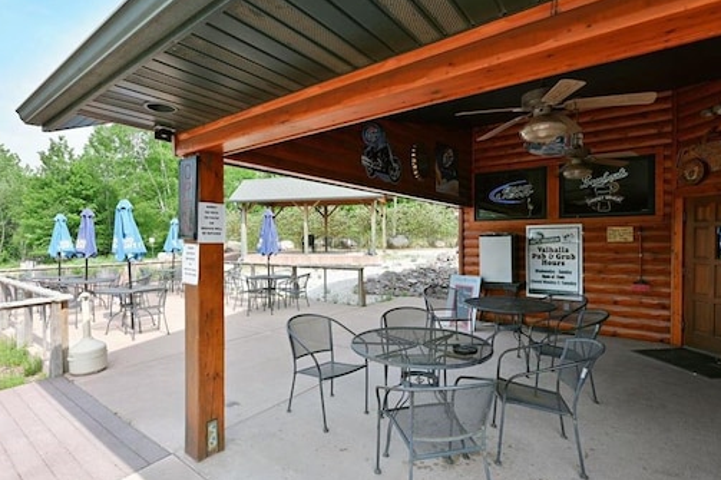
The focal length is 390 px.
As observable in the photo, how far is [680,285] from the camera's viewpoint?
5.18 metres

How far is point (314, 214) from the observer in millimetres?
23534

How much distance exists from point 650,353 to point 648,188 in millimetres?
2115

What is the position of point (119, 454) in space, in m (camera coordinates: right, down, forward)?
(-1.63, 1.45, 2.58)

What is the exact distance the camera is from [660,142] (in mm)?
5295

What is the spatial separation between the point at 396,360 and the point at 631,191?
4663 mm

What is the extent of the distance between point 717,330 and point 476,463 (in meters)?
4.10

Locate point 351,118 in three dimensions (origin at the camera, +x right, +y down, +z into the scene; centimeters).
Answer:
(-5, -64, 207)

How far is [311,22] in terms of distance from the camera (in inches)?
54.4

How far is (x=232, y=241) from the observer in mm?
26578

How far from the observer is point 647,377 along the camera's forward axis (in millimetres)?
4128

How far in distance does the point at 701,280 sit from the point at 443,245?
20.5 m

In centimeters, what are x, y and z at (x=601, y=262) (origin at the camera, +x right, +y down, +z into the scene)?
(344, 33, 581)

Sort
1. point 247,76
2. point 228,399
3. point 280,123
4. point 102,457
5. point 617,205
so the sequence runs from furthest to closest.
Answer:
point 617,205, point 228,399, point 102,457, point 280,123, point 247,76

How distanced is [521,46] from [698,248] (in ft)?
16.9

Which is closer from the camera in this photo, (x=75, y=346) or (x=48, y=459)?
(x=48, y=459)

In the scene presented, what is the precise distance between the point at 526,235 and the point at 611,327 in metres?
1.71

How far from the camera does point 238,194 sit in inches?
588

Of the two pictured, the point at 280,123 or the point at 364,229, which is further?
the point at 364,229

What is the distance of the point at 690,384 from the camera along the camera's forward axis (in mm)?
3930

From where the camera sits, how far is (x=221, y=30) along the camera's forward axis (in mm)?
1391

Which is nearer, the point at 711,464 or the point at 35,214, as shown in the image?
the point at 711,464

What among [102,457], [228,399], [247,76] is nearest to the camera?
[247,76]
